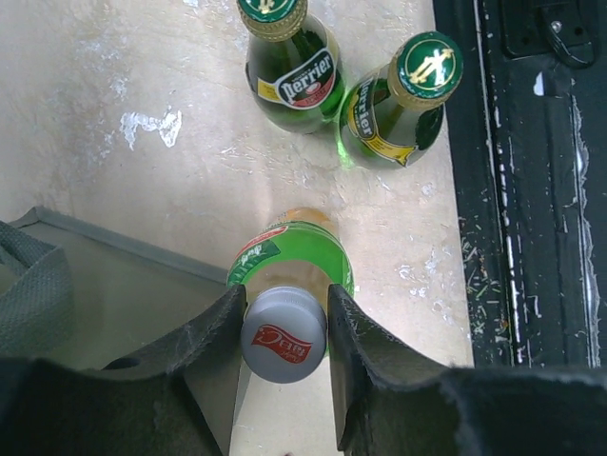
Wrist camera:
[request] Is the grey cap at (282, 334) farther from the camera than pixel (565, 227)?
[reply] no
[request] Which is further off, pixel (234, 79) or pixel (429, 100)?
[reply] pixel (234, 79)
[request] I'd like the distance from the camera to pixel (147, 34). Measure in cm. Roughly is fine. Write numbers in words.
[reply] thirty-three centimetres
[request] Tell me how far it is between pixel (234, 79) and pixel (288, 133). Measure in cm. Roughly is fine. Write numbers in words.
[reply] seven centimetres
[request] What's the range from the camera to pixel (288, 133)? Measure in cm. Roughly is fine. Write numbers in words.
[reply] thirty-three centimetres
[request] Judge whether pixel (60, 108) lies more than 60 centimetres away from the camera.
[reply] no
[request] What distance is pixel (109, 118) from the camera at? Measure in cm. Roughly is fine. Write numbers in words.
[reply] thirty-five centimetres
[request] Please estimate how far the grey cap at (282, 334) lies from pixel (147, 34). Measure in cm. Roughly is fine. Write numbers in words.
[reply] thirty-three centimetres
